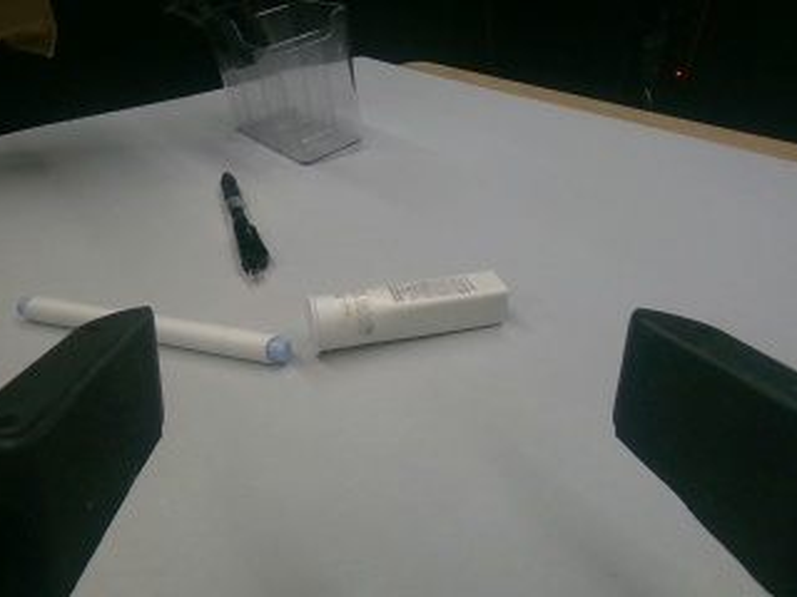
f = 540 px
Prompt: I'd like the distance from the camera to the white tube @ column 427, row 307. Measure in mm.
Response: Roughly 235 mm from the viewpoint.

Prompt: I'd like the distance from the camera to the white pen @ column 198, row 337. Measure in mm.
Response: Roughly 242 mm from the viewpoint.

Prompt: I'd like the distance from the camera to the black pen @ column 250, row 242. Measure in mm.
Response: Roughly 310 mm from the viewpoint.

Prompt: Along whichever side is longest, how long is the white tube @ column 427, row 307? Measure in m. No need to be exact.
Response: It comes to about 0.09 m.

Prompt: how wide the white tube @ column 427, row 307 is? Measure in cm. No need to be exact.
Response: Something like 2 cm.

